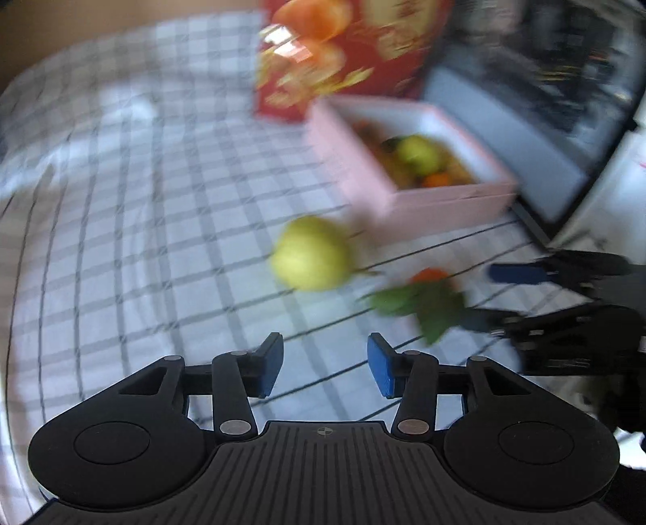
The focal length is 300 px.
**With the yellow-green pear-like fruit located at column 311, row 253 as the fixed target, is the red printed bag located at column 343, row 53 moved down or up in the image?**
down

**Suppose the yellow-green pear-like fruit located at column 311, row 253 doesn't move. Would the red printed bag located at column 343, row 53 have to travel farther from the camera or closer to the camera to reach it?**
closer

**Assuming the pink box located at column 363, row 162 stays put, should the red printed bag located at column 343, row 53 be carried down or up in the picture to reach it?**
down

